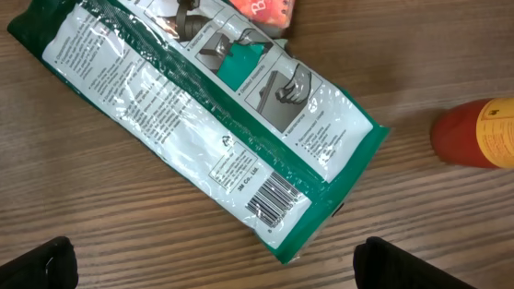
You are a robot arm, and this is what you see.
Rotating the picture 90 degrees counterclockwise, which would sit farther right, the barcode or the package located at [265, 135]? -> The barcode
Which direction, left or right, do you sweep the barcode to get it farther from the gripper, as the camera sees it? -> Right
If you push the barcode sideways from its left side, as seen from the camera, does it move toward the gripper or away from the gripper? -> Away from the gripper
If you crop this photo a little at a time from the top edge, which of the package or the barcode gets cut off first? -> The package
